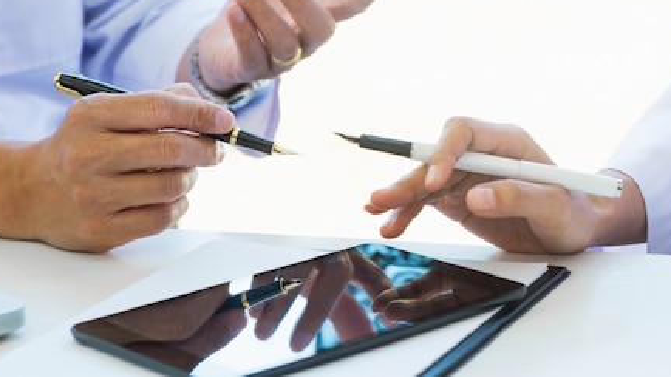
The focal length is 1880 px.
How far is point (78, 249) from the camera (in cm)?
94.2
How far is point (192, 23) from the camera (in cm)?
125.8
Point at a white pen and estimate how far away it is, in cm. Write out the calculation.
Location: (500, 167)
Edge pixels: (336, 133), (620, 189)
Apparent size = √((620 - 336)² + (189 - 133)²) = 289 px
Physical size ≈ 13.8 cm
Depth = focal length · physical size / apparent size = 1880 · 13.8 / 289 = 89.8 cm
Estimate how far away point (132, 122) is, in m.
0.93
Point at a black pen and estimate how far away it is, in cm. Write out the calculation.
Location: (229, 138)
Edge pixels: (53, 79), (288, 153)
Apparent size = √((288 - 53)² + (153 - 79)²) = 246 px
Physical size ≈ 12.6 cm
Depth = focal length · physical size / apparent size = 1880 · 12.6 / 246 = 96.3 cm
